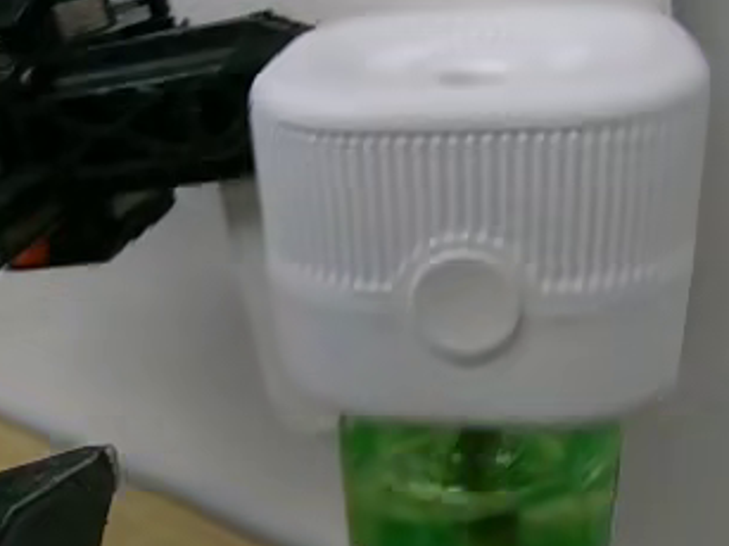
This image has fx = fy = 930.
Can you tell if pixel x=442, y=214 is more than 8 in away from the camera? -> no
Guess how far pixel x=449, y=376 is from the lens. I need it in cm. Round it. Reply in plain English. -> Pixel x=449, y=376 lies at roughly 11 cm from the camera.
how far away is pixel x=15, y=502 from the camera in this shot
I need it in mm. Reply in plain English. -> The z-distance from the camera to pixel x=15, y=502 is 78 mm.
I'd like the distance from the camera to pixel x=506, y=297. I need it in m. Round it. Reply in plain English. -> Seen from the camera, pixel x=506, y=297 lies at a depth of 0.10 m.
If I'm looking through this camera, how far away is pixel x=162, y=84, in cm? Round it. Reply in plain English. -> The z-distance from the camera to pixel x=162, y=84 is 16 cm.
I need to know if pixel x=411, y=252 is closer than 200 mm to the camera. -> yes
